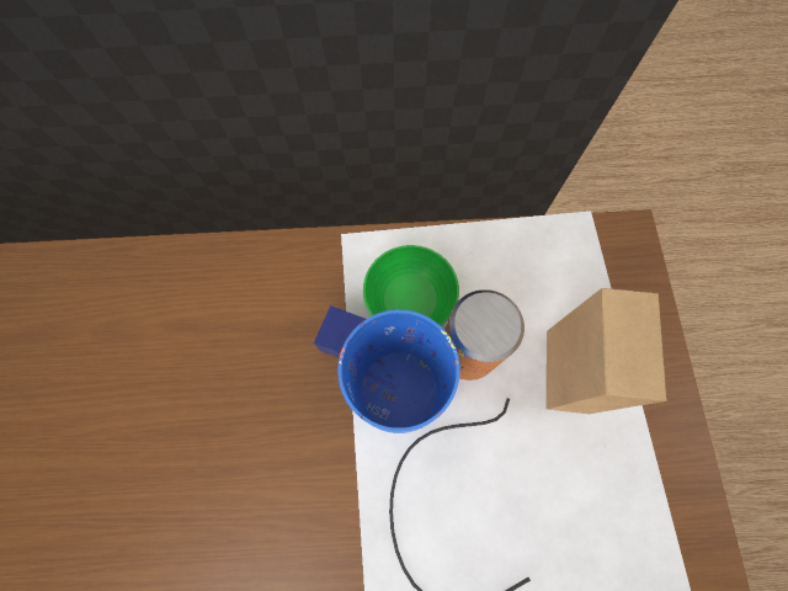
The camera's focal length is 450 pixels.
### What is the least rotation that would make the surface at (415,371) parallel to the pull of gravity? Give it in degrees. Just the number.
90

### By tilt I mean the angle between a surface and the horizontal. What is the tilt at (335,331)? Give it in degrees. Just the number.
0

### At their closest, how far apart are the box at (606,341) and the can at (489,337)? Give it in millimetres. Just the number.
54

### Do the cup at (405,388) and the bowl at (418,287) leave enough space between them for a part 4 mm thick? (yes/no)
yes

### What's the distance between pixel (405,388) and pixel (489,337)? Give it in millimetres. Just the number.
139

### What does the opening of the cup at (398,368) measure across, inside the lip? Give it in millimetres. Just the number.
90

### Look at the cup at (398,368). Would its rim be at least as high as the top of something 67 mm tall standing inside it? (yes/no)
yes

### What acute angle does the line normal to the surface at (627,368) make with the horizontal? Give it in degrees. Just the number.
90

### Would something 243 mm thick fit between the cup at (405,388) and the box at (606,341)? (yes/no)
no

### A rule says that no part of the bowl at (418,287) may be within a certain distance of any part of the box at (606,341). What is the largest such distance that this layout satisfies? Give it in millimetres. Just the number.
107

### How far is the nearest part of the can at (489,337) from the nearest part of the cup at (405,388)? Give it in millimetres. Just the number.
9

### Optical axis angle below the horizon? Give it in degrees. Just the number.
72

